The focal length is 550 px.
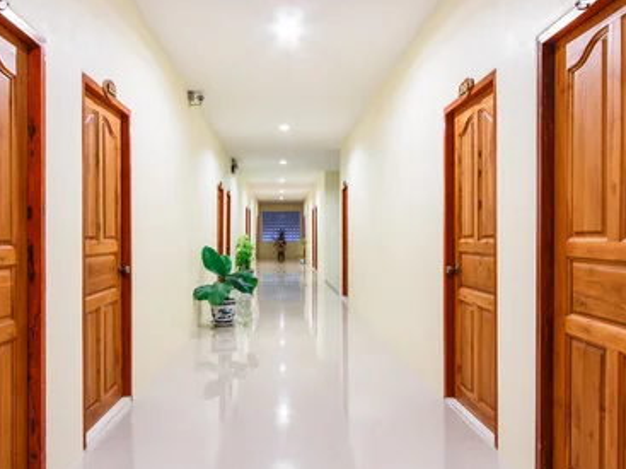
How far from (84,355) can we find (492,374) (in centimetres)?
245

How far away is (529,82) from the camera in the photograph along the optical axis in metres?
2.78

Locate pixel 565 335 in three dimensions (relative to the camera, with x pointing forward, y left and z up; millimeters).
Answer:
(2515, -1137, -457)

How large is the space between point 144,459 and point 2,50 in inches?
84.1

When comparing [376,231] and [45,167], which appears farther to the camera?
[376,231]

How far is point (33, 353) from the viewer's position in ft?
8.11

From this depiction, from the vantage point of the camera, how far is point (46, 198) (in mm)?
2595

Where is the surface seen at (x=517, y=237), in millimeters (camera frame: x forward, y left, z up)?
(2900, -1057, -21)

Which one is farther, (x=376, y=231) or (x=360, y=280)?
(x=360, y=280)

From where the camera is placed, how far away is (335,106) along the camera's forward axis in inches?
288

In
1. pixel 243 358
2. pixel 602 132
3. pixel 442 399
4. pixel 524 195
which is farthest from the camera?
pixel 243 358

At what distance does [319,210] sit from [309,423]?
1109 cm

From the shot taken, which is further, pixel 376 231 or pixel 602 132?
pixel 376 231

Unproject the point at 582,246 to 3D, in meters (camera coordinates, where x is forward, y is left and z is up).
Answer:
(2.38, -1.14, -0.05)

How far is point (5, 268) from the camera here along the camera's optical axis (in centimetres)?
232

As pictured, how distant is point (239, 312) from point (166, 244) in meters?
3.60

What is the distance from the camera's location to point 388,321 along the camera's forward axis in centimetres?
618

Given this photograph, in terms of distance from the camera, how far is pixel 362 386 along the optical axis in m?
4.45

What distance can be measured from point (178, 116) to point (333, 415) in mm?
3586

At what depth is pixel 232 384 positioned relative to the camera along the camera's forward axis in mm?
4451

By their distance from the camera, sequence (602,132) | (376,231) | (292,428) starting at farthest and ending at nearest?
(376,231) → (292,428) → (602,132)

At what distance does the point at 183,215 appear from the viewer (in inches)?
240

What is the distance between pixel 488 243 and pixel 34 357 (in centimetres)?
263
